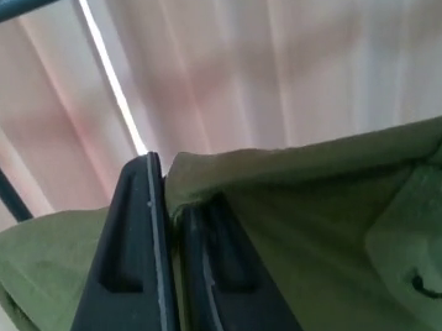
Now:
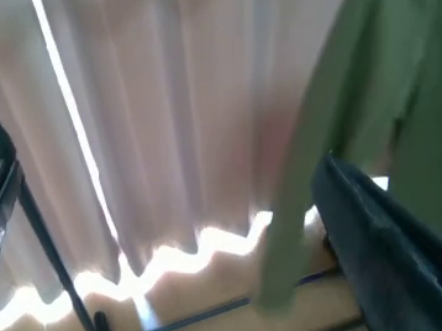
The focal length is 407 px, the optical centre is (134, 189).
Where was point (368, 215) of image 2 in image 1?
on the gripper
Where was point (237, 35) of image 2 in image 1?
[346, 103]
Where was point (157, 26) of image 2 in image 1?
[247, 98]
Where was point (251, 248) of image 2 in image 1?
hidden
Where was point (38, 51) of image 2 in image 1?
[122, 124]
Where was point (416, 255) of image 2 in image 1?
on the gripper
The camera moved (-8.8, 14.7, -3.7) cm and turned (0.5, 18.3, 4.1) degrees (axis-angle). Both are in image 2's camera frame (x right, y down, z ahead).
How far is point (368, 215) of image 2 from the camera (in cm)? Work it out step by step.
In image 1: it moves with the camera, so can't triangulate
Estimated depth ≈ 13.1 cm
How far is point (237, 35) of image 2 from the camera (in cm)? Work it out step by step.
In image 1: (346, 103)
Lens distortion: small
Without the rotation = (346, 103) rotated by (-0.5, -18.3, -4.1) degrees = (194, 106)
Shift in y = 106 - 35 = 71 px
Pixels from centre = 106 - 189 = -83 px
Depth = (focal length · move down - pixels from centre · move ahead) / shift = (407 · 14.7 - (-83) · (-3.7)) / 71 = (5982.9 - 307.1) / 71 = 5675.8 / 71 = 79.9 cm
